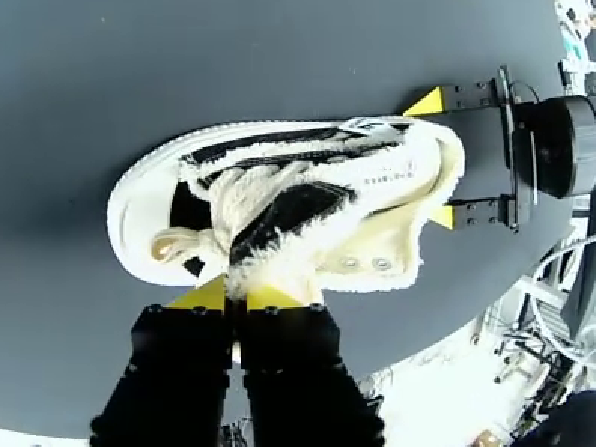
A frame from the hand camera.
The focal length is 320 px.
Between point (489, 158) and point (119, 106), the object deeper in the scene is point (489, 158).
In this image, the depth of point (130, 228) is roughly 18.3 cm.
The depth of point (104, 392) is 23.3 cm.
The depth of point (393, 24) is 23.6 cm.
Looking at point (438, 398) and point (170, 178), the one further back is point (438, 398).
